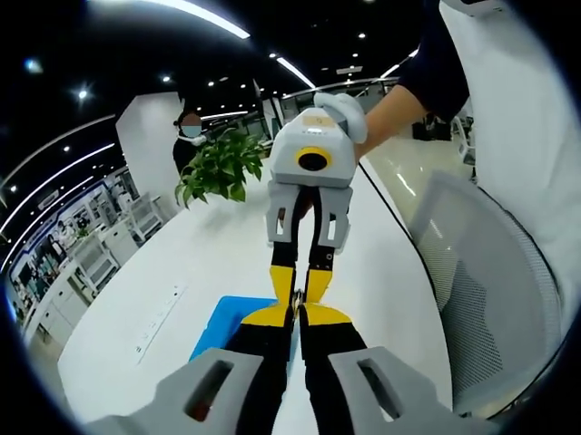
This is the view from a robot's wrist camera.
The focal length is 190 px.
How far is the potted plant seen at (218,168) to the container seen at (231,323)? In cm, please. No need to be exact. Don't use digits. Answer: fifty-one centimetres
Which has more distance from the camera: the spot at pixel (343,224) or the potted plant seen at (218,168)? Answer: the potted plant seen at (218,168)
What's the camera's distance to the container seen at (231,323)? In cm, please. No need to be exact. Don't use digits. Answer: thirty-one centimetres
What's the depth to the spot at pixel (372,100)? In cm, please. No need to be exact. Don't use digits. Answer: four hundred eighty-four centimetres
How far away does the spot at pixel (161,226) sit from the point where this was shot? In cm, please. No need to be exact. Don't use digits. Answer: two hundred thirty-five centimetres
